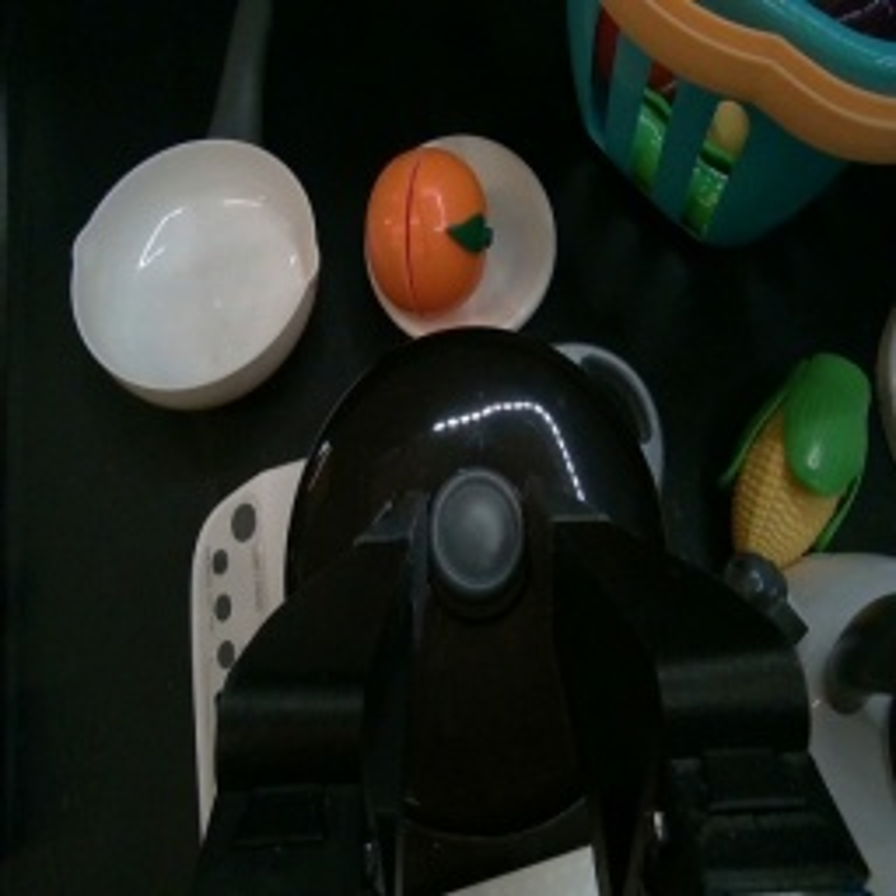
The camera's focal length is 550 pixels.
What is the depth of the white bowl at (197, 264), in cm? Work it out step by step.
Actual span ≈ 12.0 cm
Edge pixels: (114, 186), (285, 357)
Span in pixels = √((285 − 114)² + (357 − 186)²) = 242 px
Distance from the camera = focal length × actual span ÷ span in pixels = 550 × 12.0 ÷ 242 = 27.3 cm
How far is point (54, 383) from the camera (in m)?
0.293
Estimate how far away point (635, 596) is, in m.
0.087
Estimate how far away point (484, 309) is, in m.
0.287
